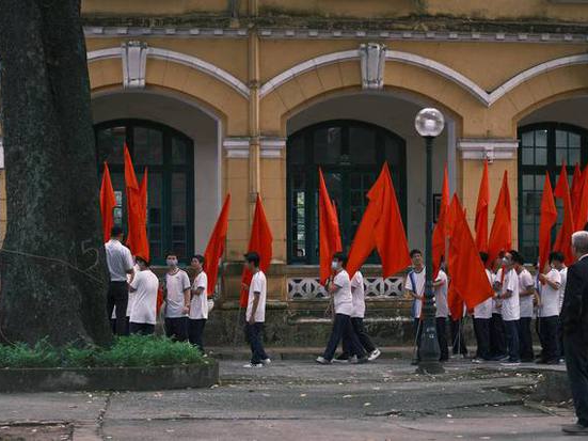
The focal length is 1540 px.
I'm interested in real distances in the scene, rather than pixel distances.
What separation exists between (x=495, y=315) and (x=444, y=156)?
567 cm

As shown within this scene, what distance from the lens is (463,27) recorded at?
26.5 meters

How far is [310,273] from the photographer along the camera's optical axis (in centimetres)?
2666

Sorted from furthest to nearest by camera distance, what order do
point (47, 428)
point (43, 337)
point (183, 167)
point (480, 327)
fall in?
1. point (183, 167)
2. point (480, 327)
3. point (43, 337)
4. point (47, 428)

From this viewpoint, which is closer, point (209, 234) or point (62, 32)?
point (62, 32)

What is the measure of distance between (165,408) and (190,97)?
11.9 metres

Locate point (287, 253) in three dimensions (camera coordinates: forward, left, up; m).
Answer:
(28.28, 0.12, -0.61)

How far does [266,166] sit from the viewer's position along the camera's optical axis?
26.2 meters

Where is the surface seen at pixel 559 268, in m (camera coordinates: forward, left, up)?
(23.50, -4.05, -0.73)

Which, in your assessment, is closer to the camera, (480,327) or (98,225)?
(98,225)

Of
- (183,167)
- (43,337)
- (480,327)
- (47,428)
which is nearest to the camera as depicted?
(47,428)

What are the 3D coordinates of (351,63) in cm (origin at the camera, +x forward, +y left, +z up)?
(2646, -99, 269)

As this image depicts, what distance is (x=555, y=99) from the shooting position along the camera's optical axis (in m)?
27.3

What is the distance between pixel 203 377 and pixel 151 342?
737 mm

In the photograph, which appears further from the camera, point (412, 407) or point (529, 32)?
point (529, 32)

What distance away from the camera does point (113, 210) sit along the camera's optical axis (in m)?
26.4

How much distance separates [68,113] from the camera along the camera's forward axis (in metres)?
17.9

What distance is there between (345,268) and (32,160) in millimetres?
7239

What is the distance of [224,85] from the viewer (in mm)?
26293

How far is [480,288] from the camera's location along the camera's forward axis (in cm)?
2313

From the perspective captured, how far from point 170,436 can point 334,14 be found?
1449cm

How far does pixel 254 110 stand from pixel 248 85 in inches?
17.8

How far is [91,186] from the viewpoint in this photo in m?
18.2
